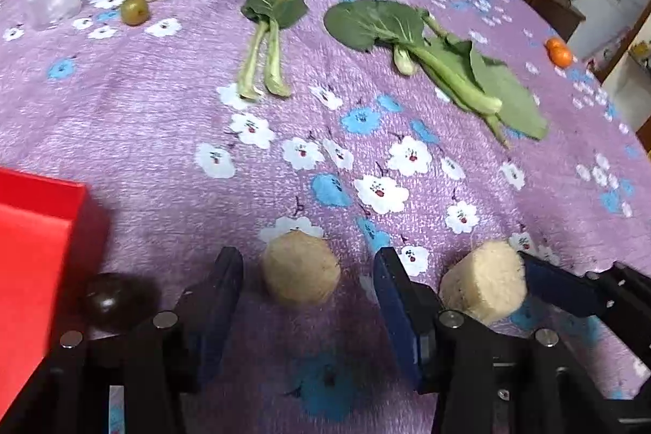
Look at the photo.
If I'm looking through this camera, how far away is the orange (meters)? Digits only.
0.355

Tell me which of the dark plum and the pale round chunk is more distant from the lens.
pale round chunk

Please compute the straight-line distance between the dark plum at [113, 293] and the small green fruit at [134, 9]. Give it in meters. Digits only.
0.204

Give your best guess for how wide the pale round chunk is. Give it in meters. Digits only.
0.029

